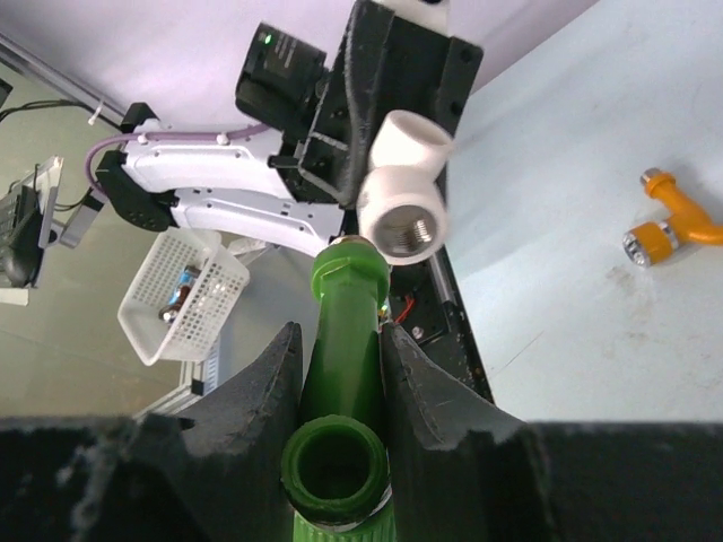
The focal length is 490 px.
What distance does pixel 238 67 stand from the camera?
72.4cm

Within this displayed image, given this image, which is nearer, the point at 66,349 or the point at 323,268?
the point at 323,268

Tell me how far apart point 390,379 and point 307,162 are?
0.646 feet

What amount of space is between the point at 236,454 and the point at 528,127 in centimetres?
67.5

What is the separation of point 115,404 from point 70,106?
54.59 inches

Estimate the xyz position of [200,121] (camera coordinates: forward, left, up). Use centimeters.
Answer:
(78.6, 26.4, 24.5)

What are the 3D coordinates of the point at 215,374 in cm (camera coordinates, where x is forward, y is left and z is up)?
(87.8, 26.8, -18.9)

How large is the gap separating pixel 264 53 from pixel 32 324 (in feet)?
4.781

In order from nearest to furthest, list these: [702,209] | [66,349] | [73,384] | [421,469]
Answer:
[421,469]
[702,209]
[66,349]
[73,384]

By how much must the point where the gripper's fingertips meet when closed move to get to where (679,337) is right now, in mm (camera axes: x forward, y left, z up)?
(281, -283, -40)

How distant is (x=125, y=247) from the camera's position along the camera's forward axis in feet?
4.264

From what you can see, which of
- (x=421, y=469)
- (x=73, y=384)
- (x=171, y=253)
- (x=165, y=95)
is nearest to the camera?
(x=421, y=469)

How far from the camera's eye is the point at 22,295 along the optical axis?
1.980 feet

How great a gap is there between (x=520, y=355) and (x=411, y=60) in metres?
0.349

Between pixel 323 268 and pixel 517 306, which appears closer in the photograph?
pixel 323 268

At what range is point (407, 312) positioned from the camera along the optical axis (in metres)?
0.629

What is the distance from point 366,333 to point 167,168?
1.347ft

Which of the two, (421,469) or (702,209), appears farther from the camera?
(702,209)

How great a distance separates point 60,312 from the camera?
1.411 metres

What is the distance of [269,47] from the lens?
1.091ft

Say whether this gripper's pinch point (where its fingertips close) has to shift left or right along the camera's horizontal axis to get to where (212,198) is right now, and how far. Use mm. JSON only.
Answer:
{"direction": "left", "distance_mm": 162}

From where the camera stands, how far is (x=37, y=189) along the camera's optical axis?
65.6 cm

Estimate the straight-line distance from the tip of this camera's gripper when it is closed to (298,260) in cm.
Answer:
72.3

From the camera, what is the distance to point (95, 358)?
1.586 meters

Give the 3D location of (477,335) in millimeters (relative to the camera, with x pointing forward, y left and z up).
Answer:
(564, -132, -75)

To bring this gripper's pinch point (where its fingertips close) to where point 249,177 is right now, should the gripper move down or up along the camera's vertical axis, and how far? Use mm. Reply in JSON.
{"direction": "up", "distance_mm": 107}

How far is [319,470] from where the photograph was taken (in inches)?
3.97
